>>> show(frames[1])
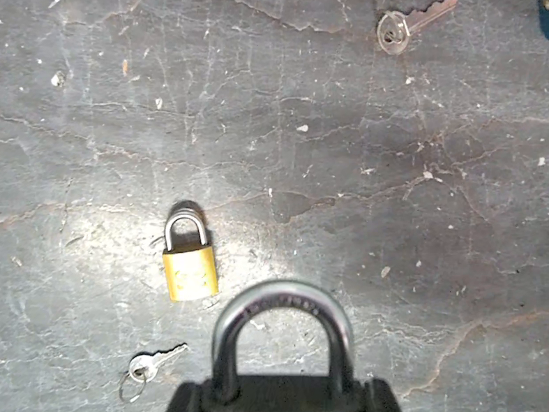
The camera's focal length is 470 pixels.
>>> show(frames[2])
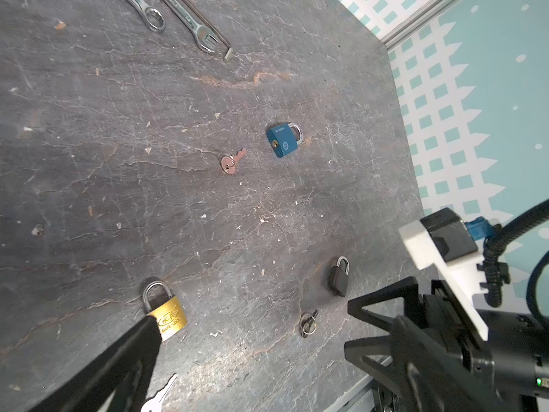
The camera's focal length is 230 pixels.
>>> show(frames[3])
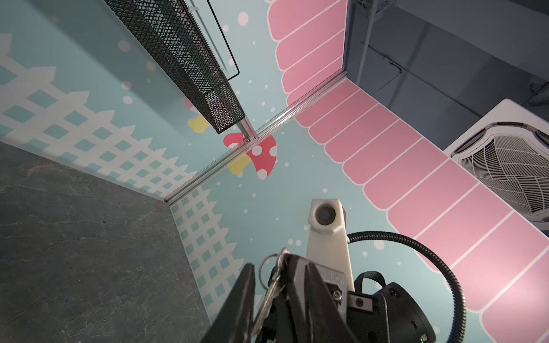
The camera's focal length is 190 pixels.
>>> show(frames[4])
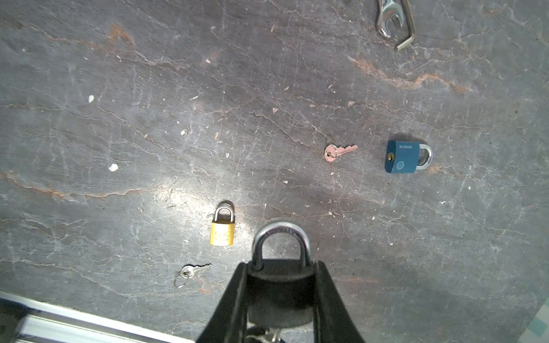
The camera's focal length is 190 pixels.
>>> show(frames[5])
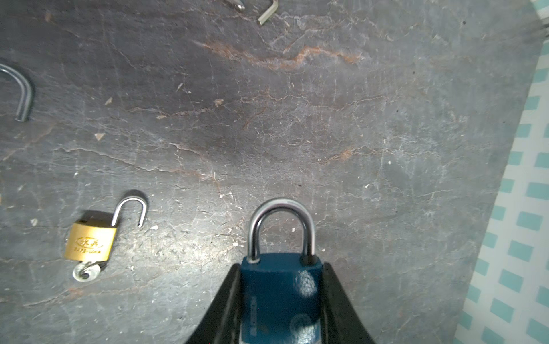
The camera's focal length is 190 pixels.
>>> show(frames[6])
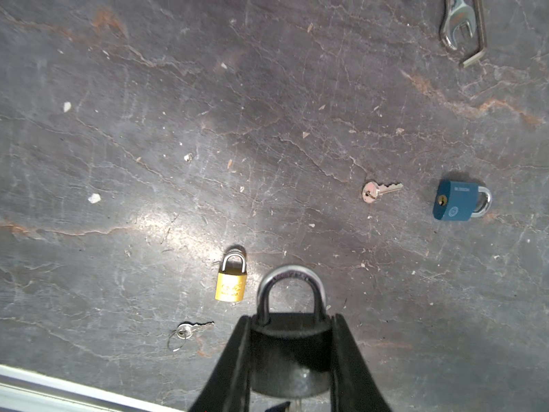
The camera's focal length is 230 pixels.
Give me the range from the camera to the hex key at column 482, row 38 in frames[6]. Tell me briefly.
Around 186 mm.

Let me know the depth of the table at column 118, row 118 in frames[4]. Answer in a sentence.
The table at column 118, row 118 in frames[4] sits about 178 mm away.

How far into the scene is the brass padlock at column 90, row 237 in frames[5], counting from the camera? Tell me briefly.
136 mm or so.

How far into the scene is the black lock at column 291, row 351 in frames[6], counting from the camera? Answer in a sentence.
It's 84 mm away.

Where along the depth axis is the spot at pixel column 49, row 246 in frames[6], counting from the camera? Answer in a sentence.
The camera is 183 mm from the spot at pixel column 49, row 246 in frames[6].

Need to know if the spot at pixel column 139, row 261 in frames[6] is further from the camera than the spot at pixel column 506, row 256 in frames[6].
nope

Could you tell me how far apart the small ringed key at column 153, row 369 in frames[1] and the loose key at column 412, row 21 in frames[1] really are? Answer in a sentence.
I get 216 mm.

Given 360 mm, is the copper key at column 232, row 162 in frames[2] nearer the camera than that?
yep

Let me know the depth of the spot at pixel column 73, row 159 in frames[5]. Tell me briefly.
Looks like 135 mm.

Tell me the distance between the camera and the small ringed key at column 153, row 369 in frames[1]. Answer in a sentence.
That's 264 mm.

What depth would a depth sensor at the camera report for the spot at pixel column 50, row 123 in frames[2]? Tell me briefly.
Depth: 170 mm.

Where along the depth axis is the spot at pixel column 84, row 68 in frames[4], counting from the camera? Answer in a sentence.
The spot at pixel column 84, row 68 in frames[4] sits about 166 mm away.

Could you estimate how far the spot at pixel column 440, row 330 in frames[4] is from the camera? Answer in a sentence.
The camera is 333 mm from the spot at pixel column 440, row 330 in frames[4].

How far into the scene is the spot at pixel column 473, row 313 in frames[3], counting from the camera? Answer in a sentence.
The camera is 504 mm from the spot at pixel column 473, row 313 in frames[3].

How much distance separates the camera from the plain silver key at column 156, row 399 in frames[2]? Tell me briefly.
Somewhere near 180 mm.

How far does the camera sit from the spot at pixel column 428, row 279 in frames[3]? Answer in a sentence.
It's 544 mm away.

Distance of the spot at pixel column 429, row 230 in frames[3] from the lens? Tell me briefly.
Maybe 591 mm.

